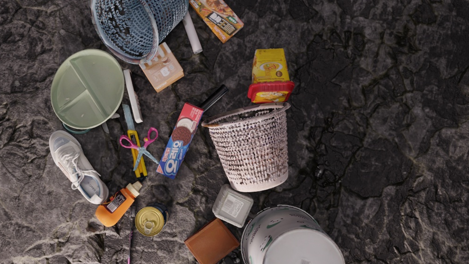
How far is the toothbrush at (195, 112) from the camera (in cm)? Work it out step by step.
Opposite edges: (225, 85), (182, 143)
Actual span across the line of sight ≈ 20.1 cm
Span in the image = √((225 − 182)² + (143 − 85)²) = 72 px
Focal length ≈ 430 px
Depth = focal length × actual span ÷ span in the image = 430 × 20.1 ÷ 72 = 120.0 cm
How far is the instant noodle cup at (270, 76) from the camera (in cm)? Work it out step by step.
Opposite edges: (270, 48), (270, 102)
Actual span across the line of sight ≈ 14.4 cm
Span in the image = 102 − 48 = 54 px
Depth = focal length × actual span ÷ span in the image = 430 × 14.4 ÷ 54 = 114.7 cm
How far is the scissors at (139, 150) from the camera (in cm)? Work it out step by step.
Opposite edges: (119, 143), (158, 132)
Actual span across the line of sight ≈ 11.2 cm
Span in the image = √((158 − 119)² + (143 − 132)²) = 41 px
Depth = focal length × actual span ÷ span in the image = 430 × 11.2 ÷ 41 = 117.5 cm
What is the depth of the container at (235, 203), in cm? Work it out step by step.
Opposite edges: (216, 198), (249, 212)
Actual span across the line of sight ≈ 9.6 cm
Span in the image = √((249 − 216)² + (212 − 198)²) = 36 px
Depth = focal length × actual span ÷ span in the image = 430 × 9.6 ÷ 36 = 114.7 cm
